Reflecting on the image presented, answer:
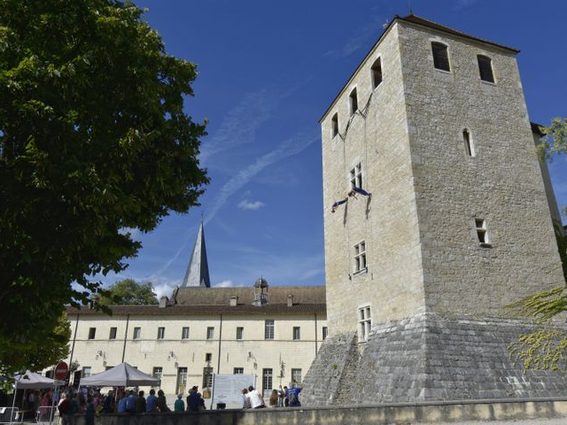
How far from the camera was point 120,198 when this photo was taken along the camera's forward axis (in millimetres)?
6681

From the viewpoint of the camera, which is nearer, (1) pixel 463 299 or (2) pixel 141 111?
(2) pixel 141 111

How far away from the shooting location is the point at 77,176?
20.0ft

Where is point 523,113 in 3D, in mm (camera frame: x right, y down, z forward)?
(9218, -3800, 17002)

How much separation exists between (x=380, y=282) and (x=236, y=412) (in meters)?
7.16

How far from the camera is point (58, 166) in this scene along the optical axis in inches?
250

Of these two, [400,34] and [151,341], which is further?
[151,341]

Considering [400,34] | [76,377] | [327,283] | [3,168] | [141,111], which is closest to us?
[3,168]

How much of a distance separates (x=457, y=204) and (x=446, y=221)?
88cm

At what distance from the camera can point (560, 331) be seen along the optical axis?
42.5 ft

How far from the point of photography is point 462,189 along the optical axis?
1438cm

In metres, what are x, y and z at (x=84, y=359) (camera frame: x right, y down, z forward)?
(-16.57, 12.29, 35.82)

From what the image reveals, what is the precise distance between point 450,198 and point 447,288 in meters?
3.02

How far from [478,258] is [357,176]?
19.5ft

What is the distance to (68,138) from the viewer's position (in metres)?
6.71

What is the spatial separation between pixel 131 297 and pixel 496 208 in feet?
142

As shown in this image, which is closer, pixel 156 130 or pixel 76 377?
pixel 156 130

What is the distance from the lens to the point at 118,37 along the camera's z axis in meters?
7.49

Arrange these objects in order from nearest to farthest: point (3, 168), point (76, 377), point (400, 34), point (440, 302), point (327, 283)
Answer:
point (3, 168) → point (440, 302) → point (400, 34) → point (327, 283) → point (76, 377)

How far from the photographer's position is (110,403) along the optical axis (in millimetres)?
15758

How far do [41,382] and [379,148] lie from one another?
15.8 meters

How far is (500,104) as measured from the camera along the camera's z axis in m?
16.8

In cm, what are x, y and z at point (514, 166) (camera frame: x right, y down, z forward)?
(818, -165, 1565)
